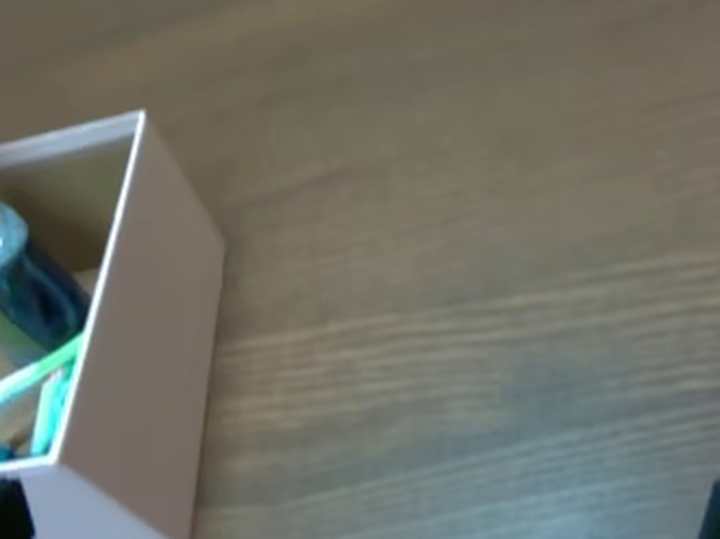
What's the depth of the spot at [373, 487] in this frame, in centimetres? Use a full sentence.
The picture puts the spot at [373, 487] at a depth of 30.9 centimeters.
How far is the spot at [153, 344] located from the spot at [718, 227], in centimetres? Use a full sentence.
From the spot at [153, 344] to the spot at [718, 227] it is 27.6 centimeters.
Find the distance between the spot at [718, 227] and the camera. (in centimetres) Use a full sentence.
The camera is separated from the spot at [718, 227] by 34.8 centimeters.
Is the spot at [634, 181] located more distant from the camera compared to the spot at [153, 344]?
Yes.
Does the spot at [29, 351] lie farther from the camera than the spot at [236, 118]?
No.
